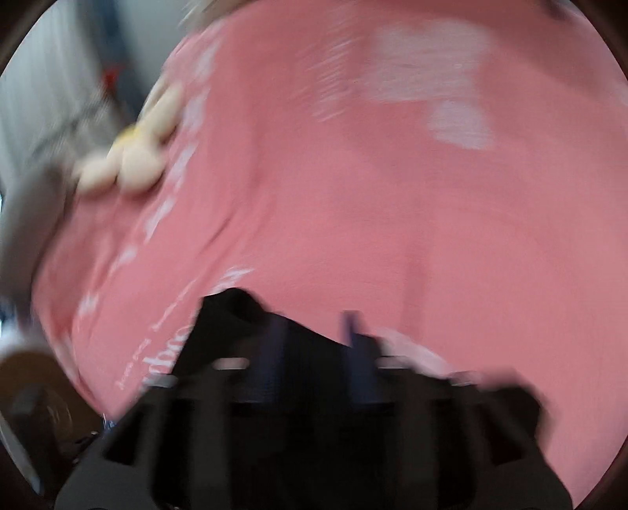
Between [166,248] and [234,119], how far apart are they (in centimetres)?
30.3

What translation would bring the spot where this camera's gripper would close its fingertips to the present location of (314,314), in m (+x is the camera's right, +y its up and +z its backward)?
(0.002, -0.024, -0.111)

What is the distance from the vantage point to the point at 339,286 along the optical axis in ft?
0.875

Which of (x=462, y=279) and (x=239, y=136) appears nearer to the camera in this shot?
(x=462, y=279)

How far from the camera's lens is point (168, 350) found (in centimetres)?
23.2

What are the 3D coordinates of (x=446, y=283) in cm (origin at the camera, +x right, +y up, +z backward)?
(14.9, -3.1, -23.7)

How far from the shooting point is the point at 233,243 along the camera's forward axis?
353 mm

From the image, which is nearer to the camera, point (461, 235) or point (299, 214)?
point (461, 235)

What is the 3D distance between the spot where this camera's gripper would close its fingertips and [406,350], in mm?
126

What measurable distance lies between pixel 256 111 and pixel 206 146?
0.157m

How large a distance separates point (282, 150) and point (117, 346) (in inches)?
17.07

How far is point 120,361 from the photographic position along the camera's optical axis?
9.41 inches

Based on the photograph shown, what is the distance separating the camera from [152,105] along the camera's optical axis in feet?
1.737

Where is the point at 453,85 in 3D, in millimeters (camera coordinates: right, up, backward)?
(242, 289, -280)

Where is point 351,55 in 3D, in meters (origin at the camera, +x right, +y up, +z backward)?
(0.075, 0.373, -0.333)

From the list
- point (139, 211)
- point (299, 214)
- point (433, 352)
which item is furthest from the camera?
point (139, 211)

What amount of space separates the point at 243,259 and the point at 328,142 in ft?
0.778

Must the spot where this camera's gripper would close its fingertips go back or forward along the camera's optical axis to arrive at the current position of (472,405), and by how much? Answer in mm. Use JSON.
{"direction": "back", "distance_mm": 79}

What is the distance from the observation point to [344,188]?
0.357m

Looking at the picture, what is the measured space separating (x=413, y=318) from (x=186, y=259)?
339 millimetres

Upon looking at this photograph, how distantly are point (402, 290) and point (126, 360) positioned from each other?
14.78 inches

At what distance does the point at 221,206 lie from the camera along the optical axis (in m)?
0.421

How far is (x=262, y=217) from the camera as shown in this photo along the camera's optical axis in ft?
1.227

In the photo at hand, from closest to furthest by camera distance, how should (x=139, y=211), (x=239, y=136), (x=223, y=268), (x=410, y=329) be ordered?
(x=410, y=329)
(x=223, y=268)
(x=239, y=136)
(x=139, y=211)

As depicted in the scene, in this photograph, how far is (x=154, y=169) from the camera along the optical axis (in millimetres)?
544

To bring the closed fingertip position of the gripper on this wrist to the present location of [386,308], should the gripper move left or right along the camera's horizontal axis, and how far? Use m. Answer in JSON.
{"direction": "right", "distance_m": 0.077}

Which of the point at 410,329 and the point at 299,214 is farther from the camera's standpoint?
the point at 299,214
